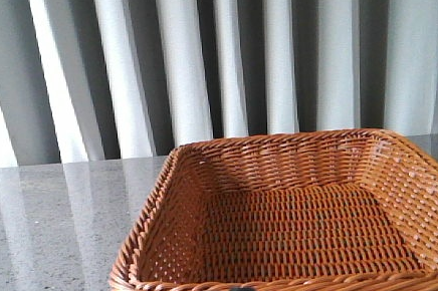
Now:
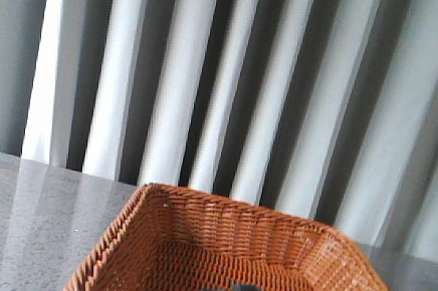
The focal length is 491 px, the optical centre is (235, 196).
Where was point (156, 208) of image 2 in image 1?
[193, 167]
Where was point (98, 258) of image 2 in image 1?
[141, 230]
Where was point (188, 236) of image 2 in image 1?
[233, 184]
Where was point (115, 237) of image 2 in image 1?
[153, 206]
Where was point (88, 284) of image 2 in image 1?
[135, 256]
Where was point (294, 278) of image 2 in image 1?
[351, 191]
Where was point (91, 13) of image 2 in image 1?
[74, 1]
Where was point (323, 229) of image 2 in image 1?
[367, 133]
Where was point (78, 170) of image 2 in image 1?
[117, 156]
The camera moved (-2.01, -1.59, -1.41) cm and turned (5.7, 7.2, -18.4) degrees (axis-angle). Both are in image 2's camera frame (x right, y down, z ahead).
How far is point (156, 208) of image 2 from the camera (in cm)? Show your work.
In image 1: (193, 167)
Lens distortion: small
Corrected for the turn = (193, 167) rotated by (-5.7, -7.2, 18.4) degrees = (135, 193)
Disparity in x = 135 - 156 = -21 px
Pixels from centre = 135 - 235 = -100 px
Depth = (focal length × move right - pixels from centre × move ahead) / disparity = (491 × (-2.01) - (-100) × (-1.41)) / (-21) = (-986.91 - 141) / (-21) = -1127.91 / (-21) = 53.7 cm
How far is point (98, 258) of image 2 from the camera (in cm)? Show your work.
In image 1: (141, 230)
Lens distortion: small
Corrected for the turn = (141, 230) rotated by (-5.7, -7.2, 18.4) degrees = (61, 238)
Disparity in x = 61 - 98 = -37 px
Pixels from centre = 61 - 235 = -174 px
Depth = (focal length × move right - pixels from centre × move ahead) / disparity = (491 × (-2.01) - (-174) × (-1.41)) / (-37) = (-986.91 - 245.34) / (-37) = -1232.25 / (-37) = 33.3 cm
